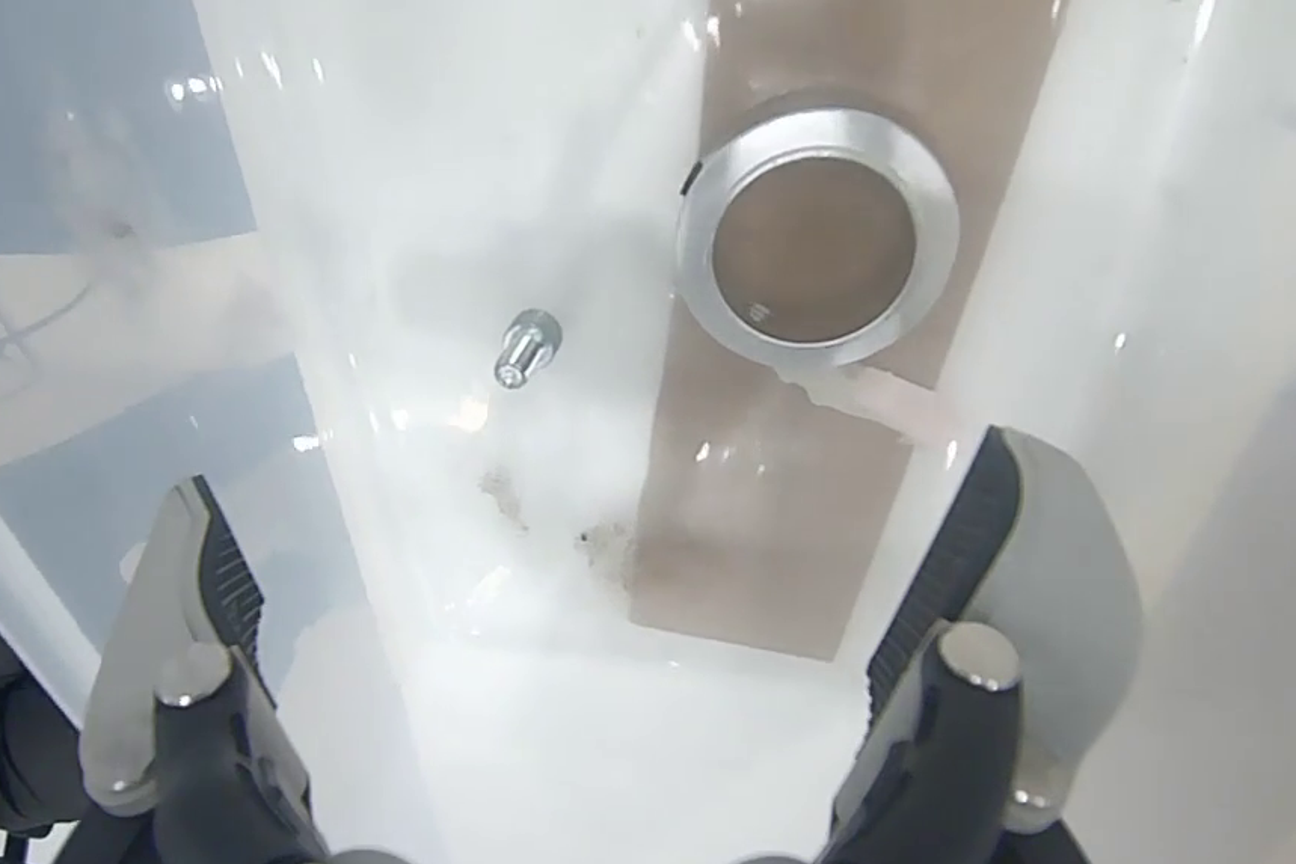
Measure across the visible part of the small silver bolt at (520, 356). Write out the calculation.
Actual size ≈ 2.0 cm
Opposite edges: (501, 386), (550, 312)
Apparent size = √((550 − 501)² + (386 − 312)²) = 89 px
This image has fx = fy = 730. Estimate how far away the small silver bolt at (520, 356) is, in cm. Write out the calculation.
Depth = focal length × actual size ÷ apparent size = 730 × 2.0 ÷ 89 = 16.4 cm
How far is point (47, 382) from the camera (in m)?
0.107
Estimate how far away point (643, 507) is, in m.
0.197
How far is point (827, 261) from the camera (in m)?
0.145
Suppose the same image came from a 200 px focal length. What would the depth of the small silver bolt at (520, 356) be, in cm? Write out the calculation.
Depth = focal length × actual size ÷ apparent size = 200 × 2.0 ÷ 89 = 4.5 cm
